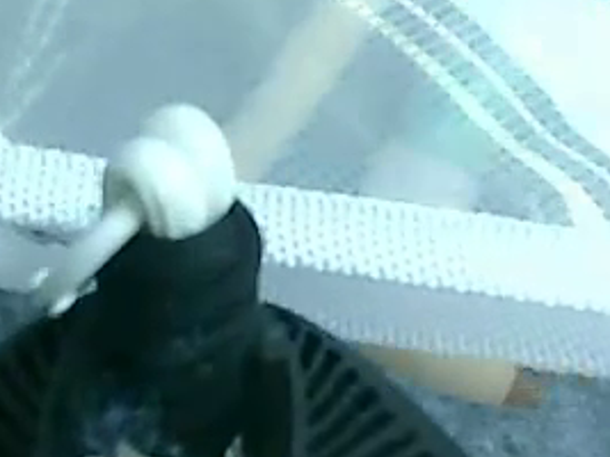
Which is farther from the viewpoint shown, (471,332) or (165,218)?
(471,332)

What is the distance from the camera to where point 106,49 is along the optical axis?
0.187 metres

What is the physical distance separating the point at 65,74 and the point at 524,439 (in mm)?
106

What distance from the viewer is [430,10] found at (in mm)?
190

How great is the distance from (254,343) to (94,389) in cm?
1.8

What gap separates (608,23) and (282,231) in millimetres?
100

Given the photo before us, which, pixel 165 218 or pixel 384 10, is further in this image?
pixel 384 10

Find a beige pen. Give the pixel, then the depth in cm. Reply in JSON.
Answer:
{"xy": [305, 71], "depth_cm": 18.8}

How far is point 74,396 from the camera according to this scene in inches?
4.28

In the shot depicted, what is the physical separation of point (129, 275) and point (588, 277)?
0.057 metres

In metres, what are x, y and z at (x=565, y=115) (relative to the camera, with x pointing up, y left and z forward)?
(0.021, -0.047, 0.188)

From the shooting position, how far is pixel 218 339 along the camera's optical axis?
114 mm

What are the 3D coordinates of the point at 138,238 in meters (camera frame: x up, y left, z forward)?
(-0.001, 0.018, 0.109)

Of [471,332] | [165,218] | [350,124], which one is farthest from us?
[350,124]

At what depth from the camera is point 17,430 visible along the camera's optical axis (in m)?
0.101

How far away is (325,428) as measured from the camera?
0.104 m

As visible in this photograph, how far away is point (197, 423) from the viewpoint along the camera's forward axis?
0.117m

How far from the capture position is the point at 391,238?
0.126 meters
